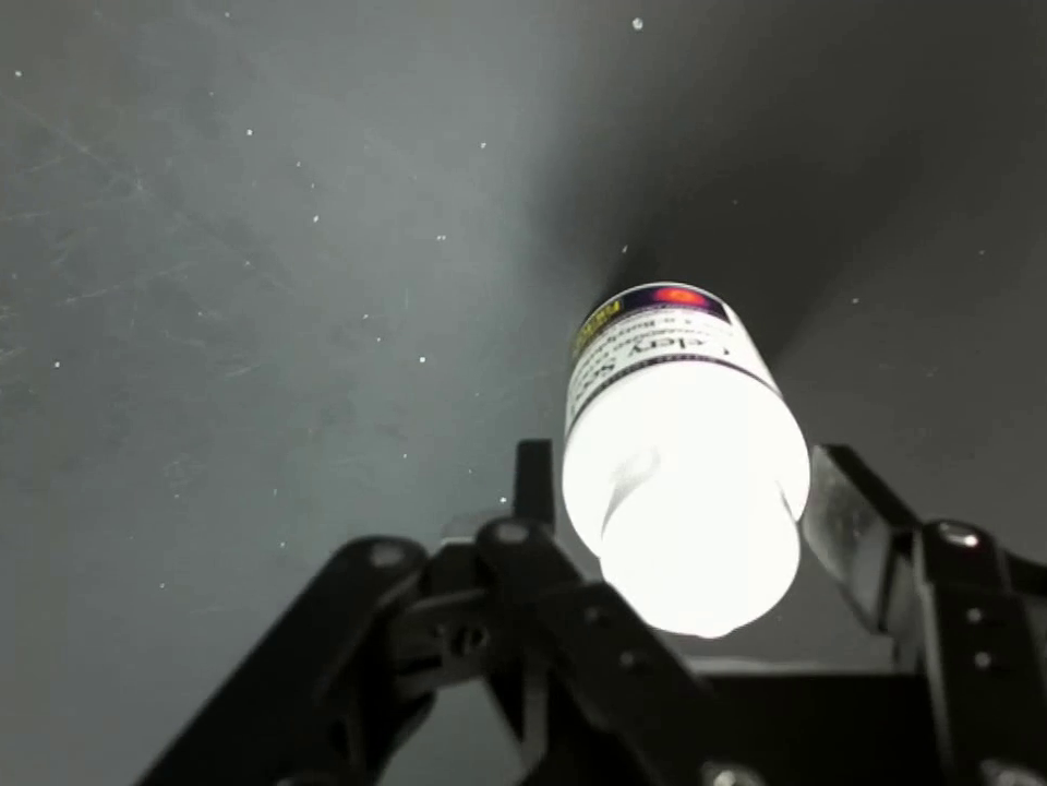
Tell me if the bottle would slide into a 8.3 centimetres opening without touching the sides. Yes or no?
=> Yes.
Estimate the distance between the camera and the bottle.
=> 16.6 centimetres.
